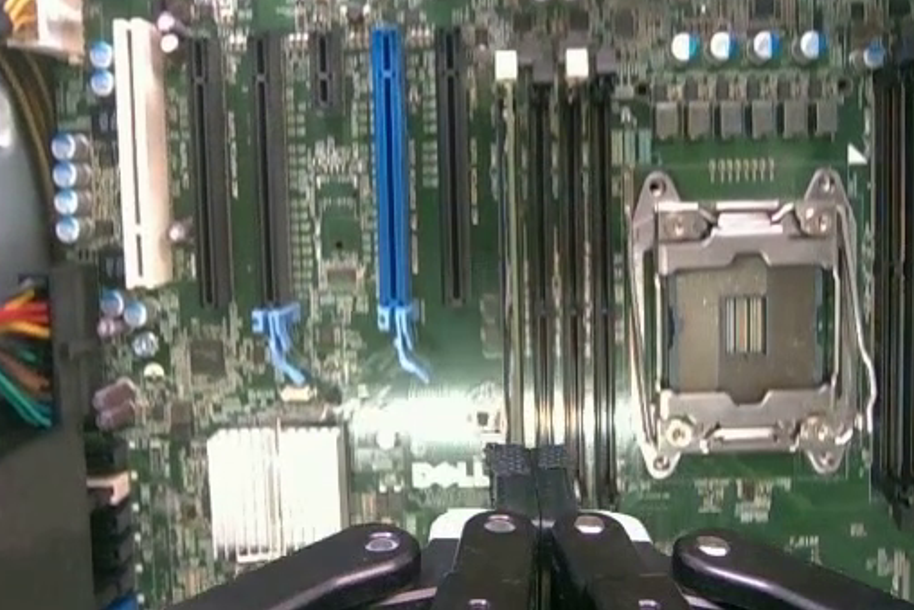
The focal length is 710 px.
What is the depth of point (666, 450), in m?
0.240
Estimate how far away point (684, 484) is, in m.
0.243
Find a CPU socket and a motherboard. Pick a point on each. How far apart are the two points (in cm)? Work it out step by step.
CPU socket: at (749, 344), depth: about 23.7 cm
Motherboard: at (632, 186), depth: about 23.8 cm
Difference across the image: about 6.6 cm
Depth difference = 23.8 - 23.7 = 0.1 cm
Total distance = sqrt(difference across the image^2 + depth difference^2) = sqrt(6.6^2 + 0.1^2) = 6.6 cm
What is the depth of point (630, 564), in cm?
8.9
